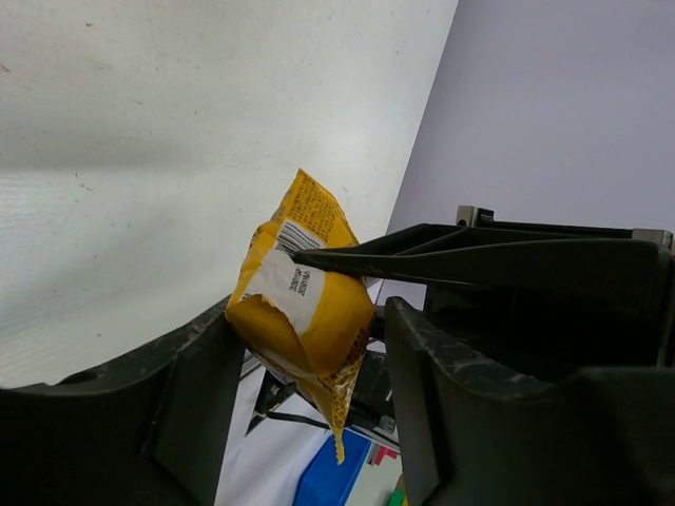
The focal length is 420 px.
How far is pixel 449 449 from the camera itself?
70 millimetres

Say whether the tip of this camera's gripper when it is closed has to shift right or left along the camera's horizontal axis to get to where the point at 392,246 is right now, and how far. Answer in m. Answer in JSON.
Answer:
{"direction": "right", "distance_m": 0.032}

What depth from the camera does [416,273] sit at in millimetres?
150

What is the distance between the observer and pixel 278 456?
65.8 centimetres

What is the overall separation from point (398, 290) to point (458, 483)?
2.141 ft

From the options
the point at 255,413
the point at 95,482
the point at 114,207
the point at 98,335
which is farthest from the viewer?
the point at 255,413

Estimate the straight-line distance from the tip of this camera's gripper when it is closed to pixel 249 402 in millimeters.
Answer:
351

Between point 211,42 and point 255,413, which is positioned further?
point 255,413

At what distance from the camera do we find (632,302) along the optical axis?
128 mm

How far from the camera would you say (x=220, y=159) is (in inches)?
10.53

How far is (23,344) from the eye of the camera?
191 mm

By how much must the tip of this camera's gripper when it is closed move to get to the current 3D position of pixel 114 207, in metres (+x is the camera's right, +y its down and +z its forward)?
(-0.104, -0.042, 0.059)

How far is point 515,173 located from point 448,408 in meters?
0.669

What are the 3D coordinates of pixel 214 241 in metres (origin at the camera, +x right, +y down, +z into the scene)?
(-0.081, -0.011, 0.294)

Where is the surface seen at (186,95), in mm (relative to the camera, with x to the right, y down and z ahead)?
(-78, -88, 223)

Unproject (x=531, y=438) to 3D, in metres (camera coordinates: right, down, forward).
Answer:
(0.024, 0.021, 0.048)

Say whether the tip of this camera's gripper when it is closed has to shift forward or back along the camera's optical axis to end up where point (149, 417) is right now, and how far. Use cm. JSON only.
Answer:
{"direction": "back", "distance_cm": 7.8}

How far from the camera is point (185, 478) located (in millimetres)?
89

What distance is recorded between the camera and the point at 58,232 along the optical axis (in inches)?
7.36

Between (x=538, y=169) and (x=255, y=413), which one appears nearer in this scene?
(x=255, y=413)

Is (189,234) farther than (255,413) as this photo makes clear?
No

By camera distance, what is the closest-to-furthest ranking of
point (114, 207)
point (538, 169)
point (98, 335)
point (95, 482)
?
point (95, 482) < point (114, 207) < point (98, 335) < point (538, 169)

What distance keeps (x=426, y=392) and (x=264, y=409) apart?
17.66 inches

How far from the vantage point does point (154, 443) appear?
0.074 m

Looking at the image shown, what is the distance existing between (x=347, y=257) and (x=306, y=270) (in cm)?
1.6

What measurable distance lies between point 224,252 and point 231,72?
0.126 metres

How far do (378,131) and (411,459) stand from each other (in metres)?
0.451
